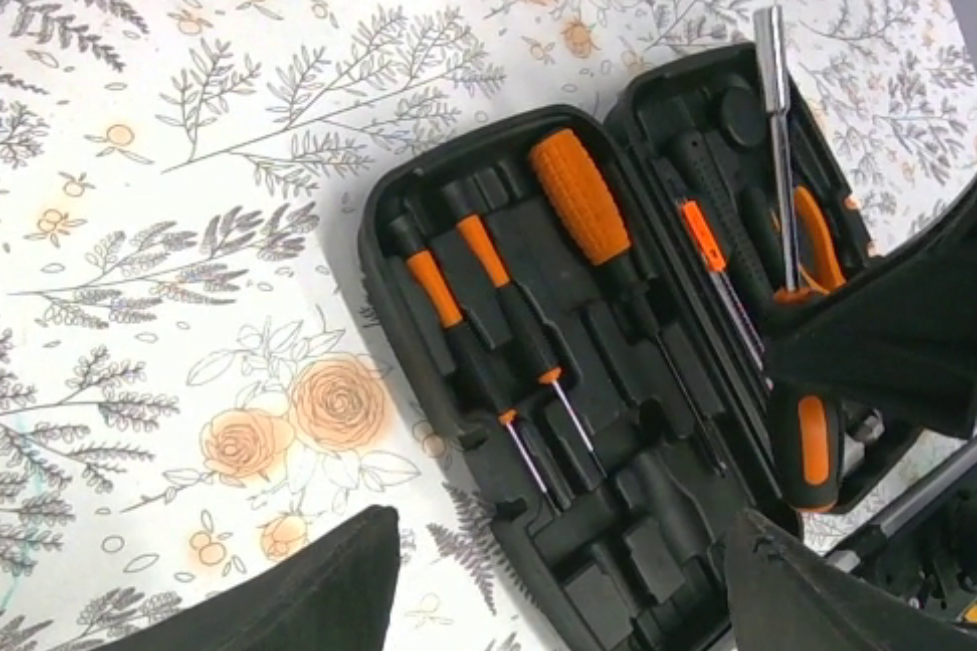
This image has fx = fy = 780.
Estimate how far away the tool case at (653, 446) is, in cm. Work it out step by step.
True size: about 25.7 cm
Edge pixels: (538, 110), (719, 636)
Apparent size = sqrt((719 - 538)^2 + (636 - 110)^2) = 556 px
Depth = focal length * true size / apparent size = 780 * 25.7 / 556 = 36.1 cm
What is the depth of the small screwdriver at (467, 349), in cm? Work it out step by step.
True size: about 12.7 cm
Edge pixels: (398, 218), (544, 495)
Apparent size = sqrt((544 - 398)^2 + (495 - 218)^2) = 313 px
Depth = focal length * true size / apparent size = 780 * 12.7 / 313 = 31.6 cm
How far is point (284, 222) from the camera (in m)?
0.315
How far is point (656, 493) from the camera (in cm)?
37.5
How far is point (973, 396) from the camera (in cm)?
25.7
